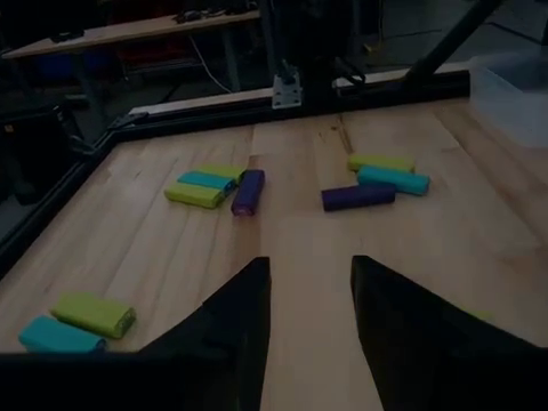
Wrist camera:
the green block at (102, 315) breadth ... 2.7 cm
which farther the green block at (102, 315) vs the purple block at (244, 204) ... the purple block
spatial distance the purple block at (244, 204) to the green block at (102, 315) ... 17.7 cm
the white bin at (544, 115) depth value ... 41.5 cm
